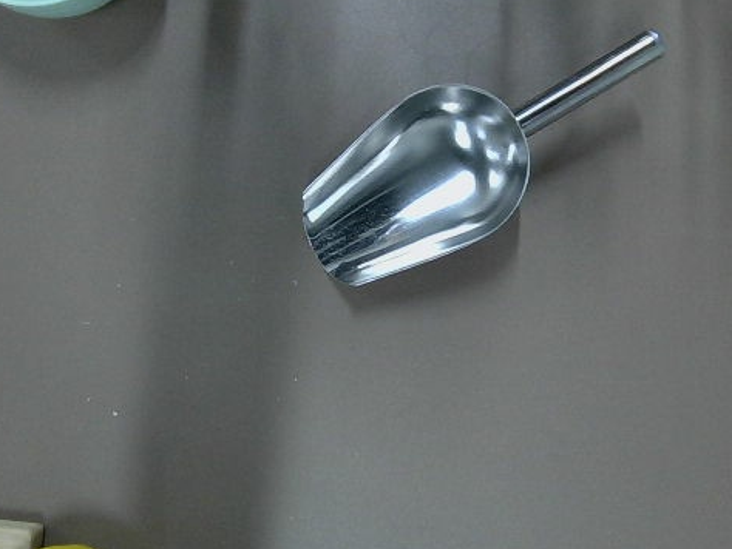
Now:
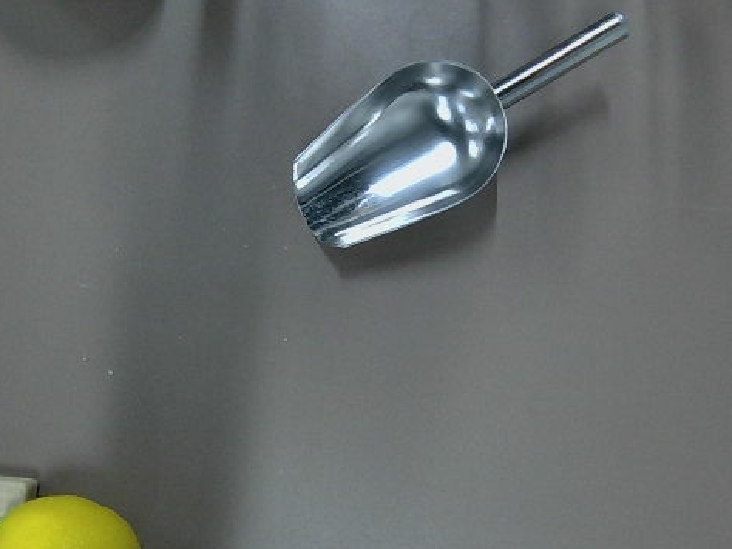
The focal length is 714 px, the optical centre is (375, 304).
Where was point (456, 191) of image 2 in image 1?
[476, 225]
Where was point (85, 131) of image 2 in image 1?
[86, 160]
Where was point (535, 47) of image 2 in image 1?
[561, 61]
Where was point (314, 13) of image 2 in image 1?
[324, 28]
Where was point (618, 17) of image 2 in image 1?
[652, 36]
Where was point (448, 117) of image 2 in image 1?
[467, 145]
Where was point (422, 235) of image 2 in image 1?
[440, 269]
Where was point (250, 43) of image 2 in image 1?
[257, 63]
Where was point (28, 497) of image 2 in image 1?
[33, 544]
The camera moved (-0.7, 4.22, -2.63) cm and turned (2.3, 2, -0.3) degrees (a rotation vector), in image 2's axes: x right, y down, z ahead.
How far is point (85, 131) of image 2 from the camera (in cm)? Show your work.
Match in image 1: (86, 160)
Lens distortion: small
Without the rotation = (86, 160) rotated by (-2.3, -2, 0.3) degrees = (60, 186)
Disparity in y = 186 - 131 = 55 px
Pixels from centre = 186 - 304 = -118 px
Depth = (focal length × move down - pixels from centre × move ahead) / disparity = (714 × 4.22 - (-118) × (-2.63)) / 55 = (3013.08 - 310.34) / 55 = 2702.74 / 55 = 49.1 cm
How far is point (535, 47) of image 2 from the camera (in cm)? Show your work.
Match in image 1: (561, 61)
Lens distortion: small
Without the rotation = (561, 61) rotated by (-2.3, -2, 0.3) degrees = (534, 95)
Disparity in y = 95 - 47 = 48 px
Pixels from centre = 95 - 304 = -209 px
Depth = (focal length × move down - pixels from centre × move ahead) / disparity = (714 × 4.22 - (-209) × (-2.63)) / 48 = (3013.08 - 549.67) / 48 = 2463.41 / 48 = 51.3 cm
